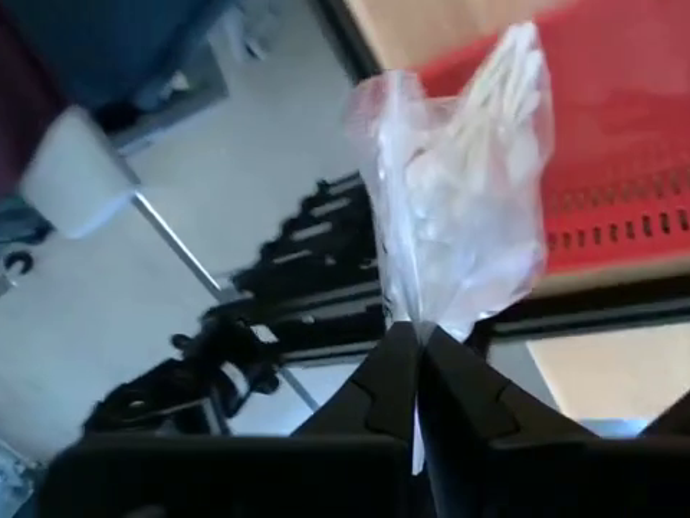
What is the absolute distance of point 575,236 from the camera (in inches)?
8.91

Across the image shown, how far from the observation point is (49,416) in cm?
358.1

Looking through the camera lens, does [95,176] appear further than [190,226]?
No

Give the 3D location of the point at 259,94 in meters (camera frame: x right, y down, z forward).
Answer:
(-0.233, -0.453, 1.302)

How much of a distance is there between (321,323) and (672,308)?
0.24 meters

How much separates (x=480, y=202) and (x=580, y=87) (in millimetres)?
146

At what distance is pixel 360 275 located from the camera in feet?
1.13

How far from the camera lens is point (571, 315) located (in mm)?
280

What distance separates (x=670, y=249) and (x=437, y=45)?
0.14m

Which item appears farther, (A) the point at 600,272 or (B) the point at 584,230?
(A) the point at 600,272

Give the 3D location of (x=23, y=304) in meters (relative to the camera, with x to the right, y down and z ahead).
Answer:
(-1.744, 0.248, 2.625)

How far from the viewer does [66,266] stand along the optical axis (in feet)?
7.31

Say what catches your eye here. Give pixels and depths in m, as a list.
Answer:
- red basket (673, 131): 0.210 m

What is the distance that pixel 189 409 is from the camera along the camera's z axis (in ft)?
1.19

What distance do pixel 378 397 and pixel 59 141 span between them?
0.54 metres

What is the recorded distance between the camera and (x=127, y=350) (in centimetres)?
251.1

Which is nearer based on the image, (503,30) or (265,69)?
(503,30)

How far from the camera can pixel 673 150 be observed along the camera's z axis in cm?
21.4
